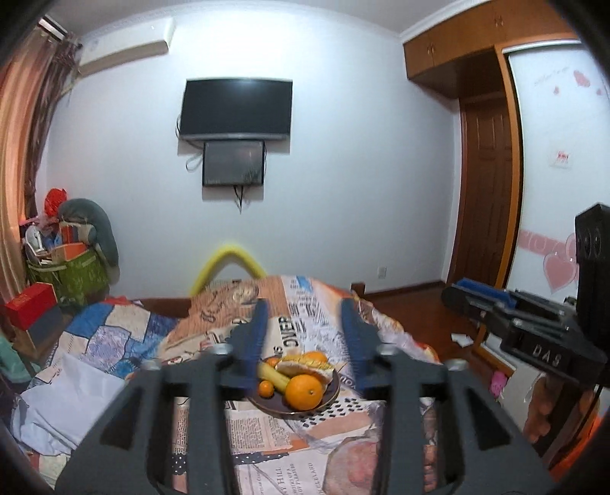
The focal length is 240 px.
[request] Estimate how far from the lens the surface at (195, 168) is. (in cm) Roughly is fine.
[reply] The camera is 135 centimeters from the surface at (195, 168).
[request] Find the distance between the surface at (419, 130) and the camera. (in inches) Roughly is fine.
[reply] Approximately 69 inches.
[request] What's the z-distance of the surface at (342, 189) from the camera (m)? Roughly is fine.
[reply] 1.68 meters.
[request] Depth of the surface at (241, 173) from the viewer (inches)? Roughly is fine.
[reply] About 54 inches from the camera.
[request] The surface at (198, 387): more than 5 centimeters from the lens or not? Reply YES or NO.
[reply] YES
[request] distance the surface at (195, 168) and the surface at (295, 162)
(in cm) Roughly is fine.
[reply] My estimate is 68 centimeters.
